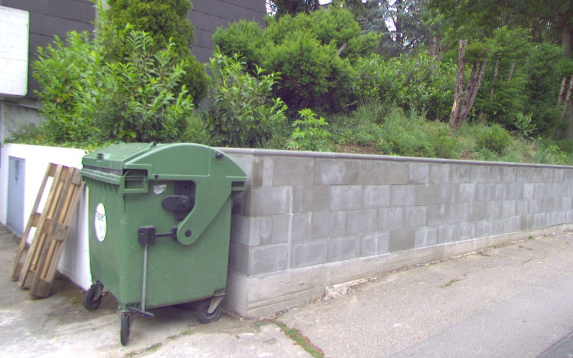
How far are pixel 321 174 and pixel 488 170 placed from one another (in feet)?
11.0

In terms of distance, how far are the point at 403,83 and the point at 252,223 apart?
8248 mm

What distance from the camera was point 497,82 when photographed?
41.4 ft

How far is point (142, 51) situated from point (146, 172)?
243cm

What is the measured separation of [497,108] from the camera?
12.6 metres

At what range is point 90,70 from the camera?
4.56 m

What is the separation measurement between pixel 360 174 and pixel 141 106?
2.32 m

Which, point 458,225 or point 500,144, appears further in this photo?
point 500,144

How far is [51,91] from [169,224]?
451 centimetres

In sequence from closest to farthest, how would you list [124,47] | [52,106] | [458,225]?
1. [124,47]
2. [458,225]
3. [52,106]

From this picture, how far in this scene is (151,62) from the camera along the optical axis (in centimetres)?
542

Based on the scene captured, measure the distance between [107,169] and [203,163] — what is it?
725 millimetres

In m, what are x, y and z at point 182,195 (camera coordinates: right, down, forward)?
(-0.78, 0.12, 3.52)

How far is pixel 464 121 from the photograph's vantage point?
37.8 feet

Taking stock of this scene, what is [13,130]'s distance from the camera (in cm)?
801

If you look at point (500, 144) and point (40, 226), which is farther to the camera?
point (500, 144)

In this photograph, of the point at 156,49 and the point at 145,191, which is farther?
the point at 156,49

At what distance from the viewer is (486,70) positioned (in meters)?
12.7

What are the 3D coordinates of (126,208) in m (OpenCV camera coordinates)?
(-1.14, 0.20, 3.38)

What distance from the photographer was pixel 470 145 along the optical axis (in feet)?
33.5

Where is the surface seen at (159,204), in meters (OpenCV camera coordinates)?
(-0.95, 0.19, 3.52)

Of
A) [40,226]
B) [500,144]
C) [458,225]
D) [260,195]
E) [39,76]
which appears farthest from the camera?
[500,144]

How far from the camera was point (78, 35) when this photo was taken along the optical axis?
4777mm
